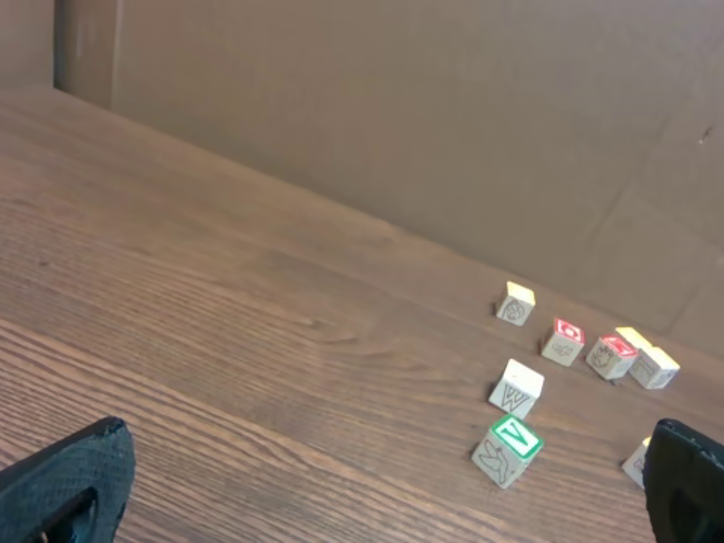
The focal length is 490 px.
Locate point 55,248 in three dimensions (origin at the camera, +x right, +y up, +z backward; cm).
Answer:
(-23.4, 1.8, -38.1)

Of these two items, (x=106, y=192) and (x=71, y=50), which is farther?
(x=71, y=50)

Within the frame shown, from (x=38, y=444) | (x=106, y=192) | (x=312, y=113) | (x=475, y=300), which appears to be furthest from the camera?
(x=312, y=113)

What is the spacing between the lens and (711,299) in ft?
1.90

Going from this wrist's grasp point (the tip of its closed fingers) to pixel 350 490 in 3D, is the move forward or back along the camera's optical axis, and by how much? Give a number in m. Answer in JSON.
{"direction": "forward", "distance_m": 0.187}

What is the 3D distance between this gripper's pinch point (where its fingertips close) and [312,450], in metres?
0.22

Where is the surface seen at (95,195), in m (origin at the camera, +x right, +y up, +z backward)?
(-0.248, 0.071, -0.465)

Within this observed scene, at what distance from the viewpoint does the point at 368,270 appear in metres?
0.51

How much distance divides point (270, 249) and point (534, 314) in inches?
11.66

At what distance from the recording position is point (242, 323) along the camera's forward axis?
1.233ft

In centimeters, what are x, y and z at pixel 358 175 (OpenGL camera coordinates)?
(-0.4, 12.1, -62.3)

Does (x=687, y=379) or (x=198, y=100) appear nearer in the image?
(x=687, y=379)

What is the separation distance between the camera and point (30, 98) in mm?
606

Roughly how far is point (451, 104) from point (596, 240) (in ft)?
0.78

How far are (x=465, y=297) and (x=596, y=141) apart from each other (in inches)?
9.08

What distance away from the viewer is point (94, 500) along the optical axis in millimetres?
79

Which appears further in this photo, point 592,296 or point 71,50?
point 71,50

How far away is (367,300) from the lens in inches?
17.99

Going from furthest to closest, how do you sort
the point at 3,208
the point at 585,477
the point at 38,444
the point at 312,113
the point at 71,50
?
the point at 71,50, the point at 312,113, the point at 3,208, the point at 585,477, the point at 38,444

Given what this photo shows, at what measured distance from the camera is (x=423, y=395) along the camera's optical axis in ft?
1.22

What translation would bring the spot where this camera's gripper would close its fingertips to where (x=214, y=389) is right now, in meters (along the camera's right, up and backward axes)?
(-0.096, -0.041, -0.219)

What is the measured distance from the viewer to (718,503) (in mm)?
68

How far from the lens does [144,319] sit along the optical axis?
0.35 metres

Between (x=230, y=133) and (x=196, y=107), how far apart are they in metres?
0.05

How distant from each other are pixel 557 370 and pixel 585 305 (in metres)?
0.19

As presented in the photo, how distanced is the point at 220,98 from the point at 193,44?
0.07 metres

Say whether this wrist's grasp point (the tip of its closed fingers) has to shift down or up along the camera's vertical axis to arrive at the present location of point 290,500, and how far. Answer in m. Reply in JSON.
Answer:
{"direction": "down", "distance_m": 0.090}
